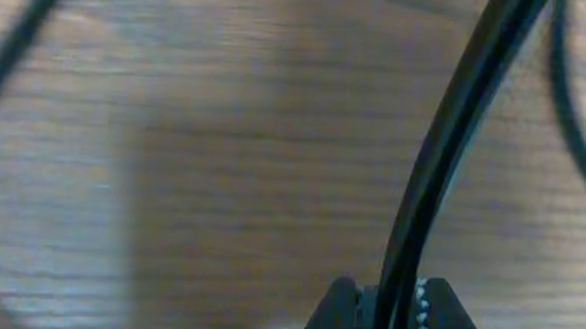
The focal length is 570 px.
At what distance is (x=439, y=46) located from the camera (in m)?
0.13

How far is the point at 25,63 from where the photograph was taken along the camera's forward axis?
0.399 ft

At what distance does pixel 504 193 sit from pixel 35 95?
101mm

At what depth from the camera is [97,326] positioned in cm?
12.2

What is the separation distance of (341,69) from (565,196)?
6.1cm

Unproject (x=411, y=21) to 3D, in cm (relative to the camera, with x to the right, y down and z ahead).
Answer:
(2.7, -3.3, 12.6)

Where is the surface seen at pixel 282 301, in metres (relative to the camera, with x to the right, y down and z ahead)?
(-0.002, 0.028, 0.124)

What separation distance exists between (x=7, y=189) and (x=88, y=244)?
0.02 meters

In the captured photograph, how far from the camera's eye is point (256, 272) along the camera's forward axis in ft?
0.41

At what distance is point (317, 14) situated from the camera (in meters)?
0.12

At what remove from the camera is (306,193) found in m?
0.12

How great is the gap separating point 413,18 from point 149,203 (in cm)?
6.9

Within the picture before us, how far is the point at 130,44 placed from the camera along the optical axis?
12.3 centimetres

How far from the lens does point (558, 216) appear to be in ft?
0.42

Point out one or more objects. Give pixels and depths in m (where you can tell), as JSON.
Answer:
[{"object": "table", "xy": [179, 58], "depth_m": 0.123}, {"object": "black cable", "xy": [509, 23]}]
